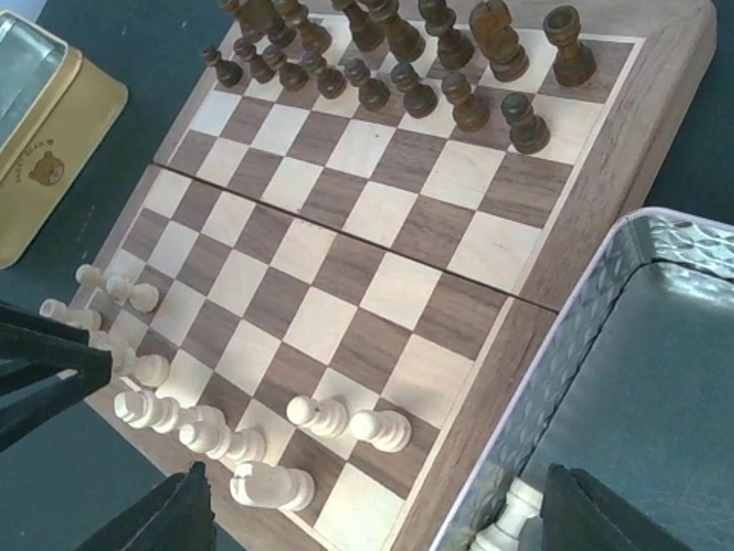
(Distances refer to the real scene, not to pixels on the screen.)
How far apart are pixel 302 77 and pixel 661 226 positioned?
0.217 meters

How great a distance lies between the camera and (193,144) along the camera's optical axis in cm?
37.3

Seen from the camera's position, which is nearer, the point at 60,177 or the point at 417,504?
the point at 417,504

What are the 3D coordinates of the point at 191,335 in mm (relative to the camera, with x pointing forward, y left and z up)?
(312, 92, -31)

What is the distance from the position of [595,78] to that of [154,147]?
0.315 m

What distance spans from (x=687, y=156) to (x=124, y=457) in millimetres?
324

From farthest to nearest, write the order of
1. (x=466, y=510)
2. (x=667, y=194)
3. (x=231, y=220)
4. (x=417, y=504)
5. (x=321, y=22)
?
(x=321, y=22) > (x=231, y=220) > (x=667, y=194) > (x=417, y=504) > (x=466, y=510)

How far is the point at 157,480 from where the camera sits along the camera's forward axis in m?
0.318

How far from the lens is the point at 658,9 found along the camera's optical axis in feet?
0.816

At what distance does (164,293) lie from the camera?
33.4cm

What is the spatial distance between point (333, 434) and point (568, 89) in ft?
0.575

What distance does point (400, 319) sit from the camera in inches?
9.95

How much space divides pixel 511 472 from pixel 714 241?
0.104m

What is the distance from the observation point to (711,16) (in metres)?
0.240

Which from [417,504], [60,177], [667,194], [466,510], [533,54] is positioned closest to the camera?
[466,510]

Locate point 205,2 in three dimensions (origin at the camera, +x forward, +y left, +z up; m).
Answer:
(0.485, 0.131, 0.220)

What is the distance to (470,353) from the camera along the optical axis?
23.1 centimetres

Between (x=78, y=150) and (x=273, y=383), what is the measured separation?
1.020 ft

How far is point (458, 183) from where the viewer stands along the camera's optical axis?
0.866ft

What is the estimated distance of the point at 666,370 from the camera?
214 mm

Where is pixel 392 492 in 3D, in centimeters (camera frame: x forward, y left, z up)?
(22.6, -1.0, -8.3)

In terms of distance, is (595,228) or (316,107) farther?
(316,107)

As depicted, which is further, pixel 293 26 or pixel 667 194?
pixel 293 26
